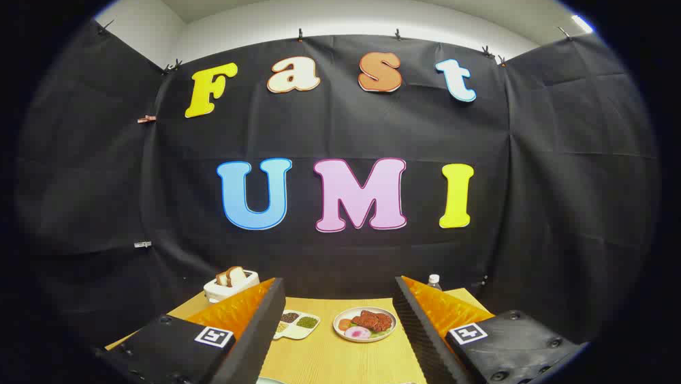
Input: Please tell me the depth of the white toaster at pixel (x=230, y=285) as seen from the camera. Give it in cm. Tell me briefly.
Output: Around 63.9 centimeters.
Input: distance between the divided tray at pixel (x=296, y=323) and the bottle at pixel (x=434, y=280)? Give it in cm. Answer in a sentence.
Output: The distance is about 47.2 centimeters.
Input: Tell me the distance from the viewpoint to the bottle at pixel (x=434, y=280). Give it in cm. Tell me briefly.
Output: 56.2 centimeters.
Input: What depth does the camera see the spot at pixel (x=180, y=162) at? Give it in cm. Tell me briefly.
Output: 87.4 centimeters.
